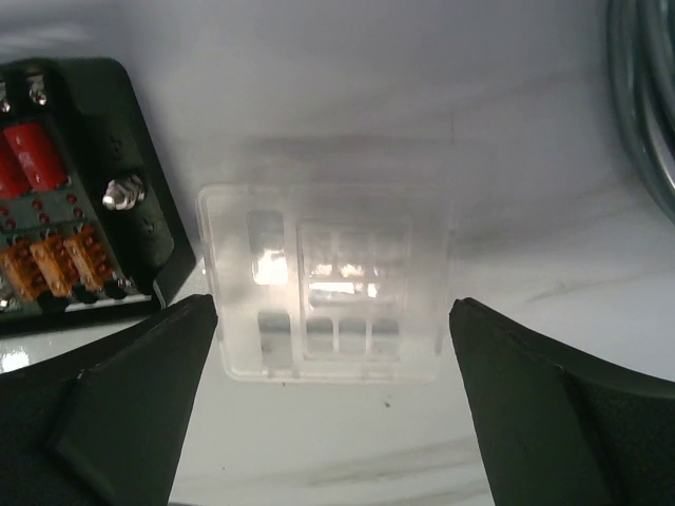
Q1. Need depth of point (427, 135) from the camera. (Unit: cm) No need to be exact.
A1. about 15 centimetres

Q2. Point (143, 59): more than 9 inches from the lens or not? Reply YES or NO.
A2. NO

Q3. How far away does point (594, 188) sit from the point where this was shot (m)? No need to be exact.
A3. about 0.15 metres

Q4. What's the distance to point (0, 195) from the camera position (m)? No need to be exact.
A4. about 0.13 metres

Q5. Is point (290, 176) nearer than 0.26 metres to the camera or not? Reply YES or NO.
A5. YES

